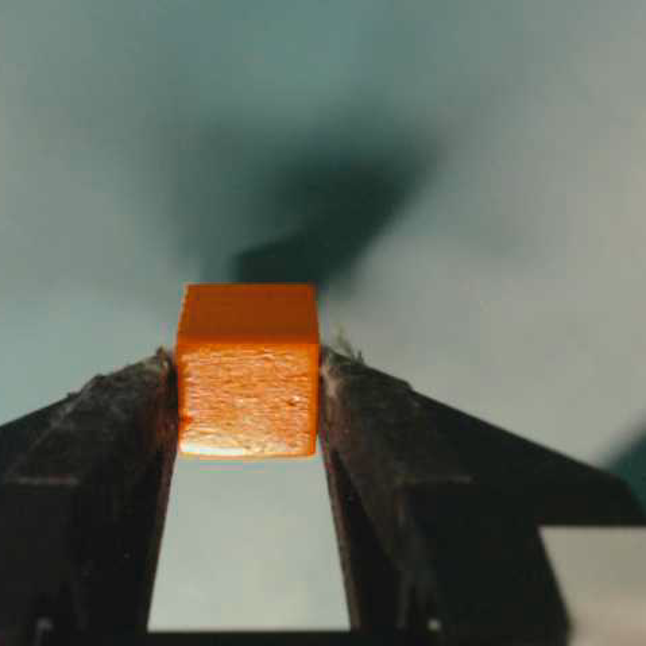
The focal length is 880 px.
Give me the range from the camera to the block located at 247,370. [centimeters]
13.9 cm
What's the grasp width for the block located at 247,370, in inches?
0.9 in
